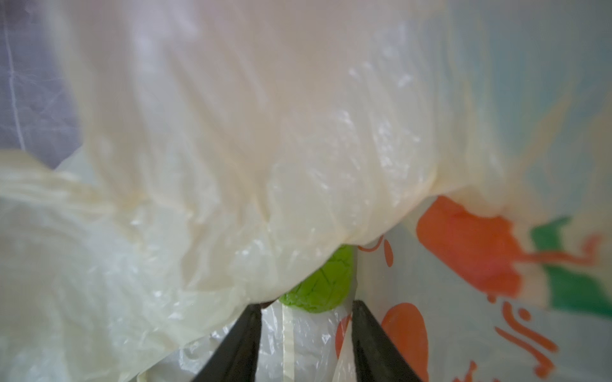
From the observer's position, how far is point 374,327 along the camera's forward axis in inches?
2.99

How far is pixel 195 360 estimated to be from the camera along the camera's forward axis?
141 millimetres

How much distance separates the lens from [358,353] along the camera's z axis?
0.282 ft

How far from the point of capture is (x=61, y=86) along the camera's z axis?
0.176 m

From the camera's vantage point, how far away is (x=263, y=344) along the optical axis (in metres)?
0.158

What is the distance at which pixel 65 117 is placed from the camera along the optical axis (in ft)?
0.558

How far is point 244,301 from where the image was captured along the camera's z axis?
0.156 metres

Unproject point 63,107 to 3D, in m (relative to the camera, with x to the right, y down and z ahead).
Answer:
(-0.194, -0.062, 0.172)

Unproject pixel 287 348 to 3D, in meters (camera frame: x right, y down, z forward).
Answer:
(-0.013, 0.110, 0.160)

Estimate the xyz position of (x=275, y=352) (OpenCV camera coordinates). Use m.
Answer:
(-0.021, 0.112, 0.158)

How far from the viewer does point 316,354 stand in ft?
0.533

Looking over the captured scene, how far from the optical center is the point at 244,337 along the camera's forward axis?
7.2 centimetres
